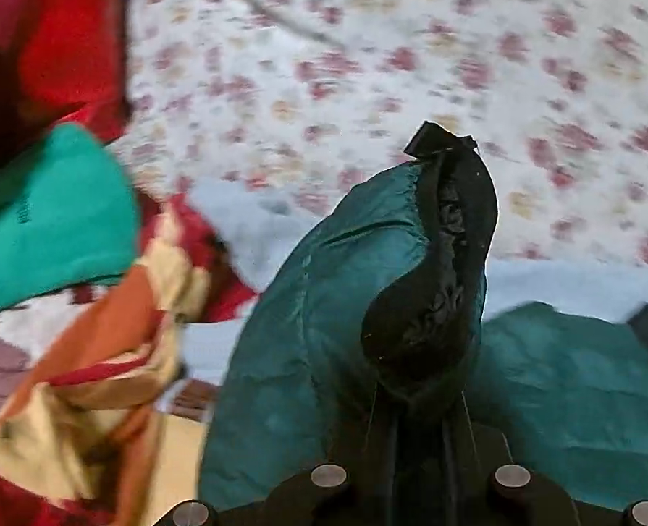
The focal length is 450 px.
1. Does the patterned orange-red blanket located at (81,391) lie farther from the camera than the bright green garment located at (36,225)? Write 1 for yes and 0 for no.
0
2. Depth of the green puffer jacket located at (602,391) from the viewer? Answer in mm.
276 mm.
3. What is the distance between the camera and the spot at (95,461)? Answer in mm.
272 mm.
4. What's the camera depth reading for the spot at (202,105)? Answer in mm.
478 mm.
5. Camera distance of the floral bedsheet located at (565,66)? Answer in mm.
352 mm.
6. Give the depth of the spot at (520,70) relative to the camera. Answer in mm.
374 mm.
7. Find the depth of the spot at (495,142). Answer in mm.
394 mm.
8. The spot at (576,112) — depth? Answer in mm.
357 mm.
